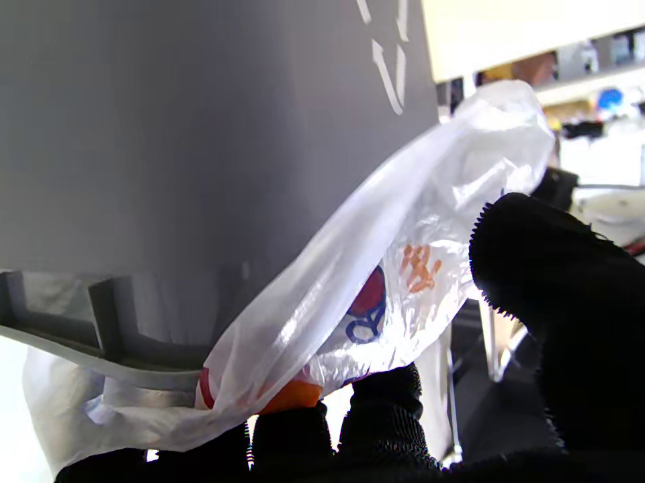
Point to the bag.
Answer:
(375, 282)

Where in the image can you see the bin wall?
[181, 135]

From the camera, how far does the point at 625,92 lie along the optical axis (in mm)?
1727

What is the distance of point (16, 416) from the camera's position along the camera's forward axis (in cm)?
29.6

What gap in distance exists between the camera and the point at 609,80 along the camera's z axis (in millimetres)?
1504

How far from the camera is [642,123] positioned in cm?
179.3

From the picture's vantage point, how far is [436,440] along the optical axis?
1064mm

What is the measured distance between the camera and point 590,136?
6.597 ft
